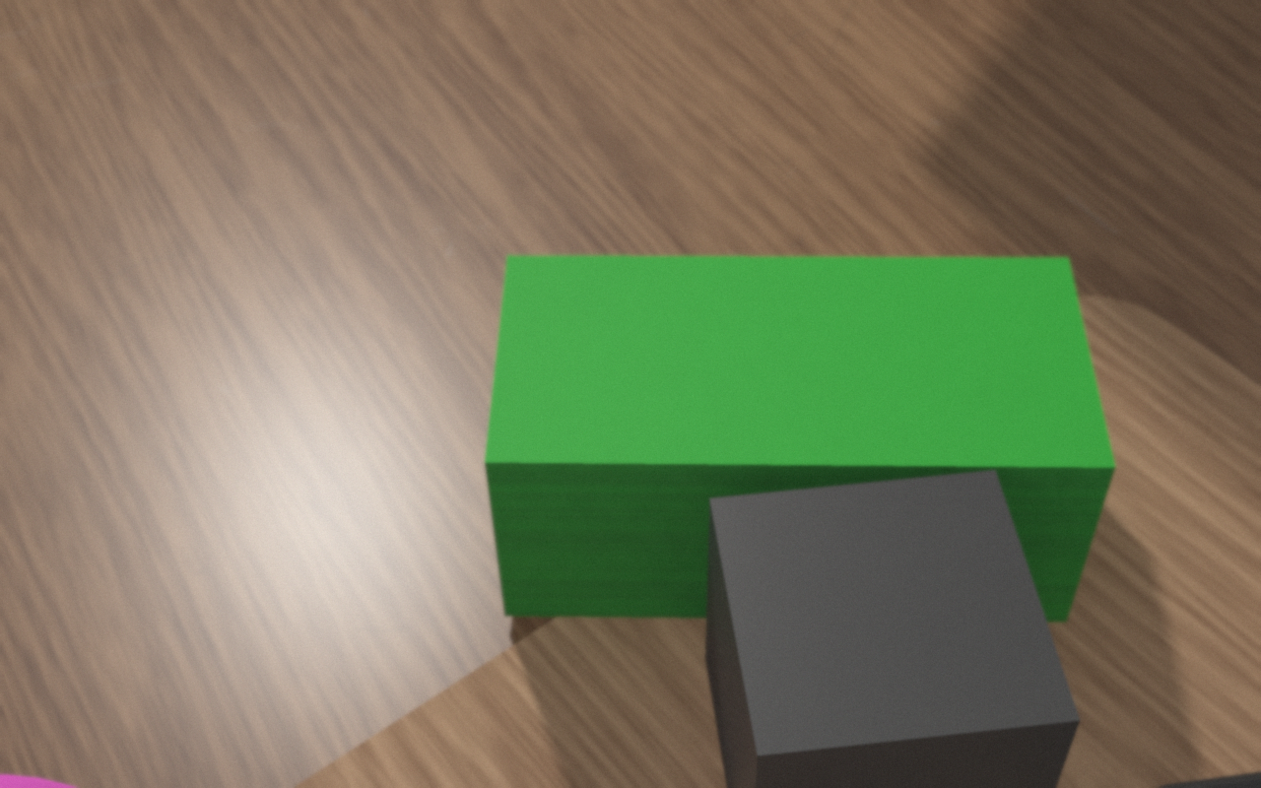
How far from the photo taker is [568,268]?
0.26 meters

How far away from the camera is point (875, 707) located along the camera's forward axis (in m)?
0.20

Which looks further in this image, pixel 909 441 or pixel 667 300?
pixel 667 300

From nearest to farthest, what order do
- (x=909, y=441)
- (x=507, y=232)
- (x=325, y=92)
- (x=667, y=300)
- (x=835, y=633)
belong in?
1. (x=835, y=633)
2. (x=909, y=441)
3. (x=667, y=300)
4. (x=507, y=232)
5. (x=325, y=92)

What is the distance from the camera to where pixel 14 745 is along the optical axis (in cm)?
25.1

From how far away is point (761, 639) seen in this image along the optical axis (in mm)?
211

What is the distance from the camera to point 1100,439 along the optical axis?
235 mm

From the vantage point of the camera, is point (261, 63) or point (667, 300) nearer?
point (667, 300)

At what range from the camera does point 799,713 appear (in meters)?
0.20

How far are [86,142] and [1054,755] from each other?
0.24 meters

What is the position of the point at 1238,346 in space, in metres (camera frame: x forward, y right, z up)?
(0.303, 0.113, 0.009)

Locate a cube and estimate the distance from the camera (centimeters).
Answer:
(881, 640), 21.0 centimeters

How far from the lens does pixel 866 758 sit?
0.20 m

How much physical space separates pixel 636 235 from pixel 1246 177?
126mm

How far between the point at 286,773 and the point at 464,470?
0.06 m

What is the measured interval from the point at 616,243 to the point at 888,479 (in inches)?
4.24

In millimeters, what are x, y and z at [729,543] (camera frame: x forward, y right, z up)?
(221, 13, -20)

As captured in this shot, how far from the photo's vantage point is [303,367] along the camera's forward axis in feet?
1.00
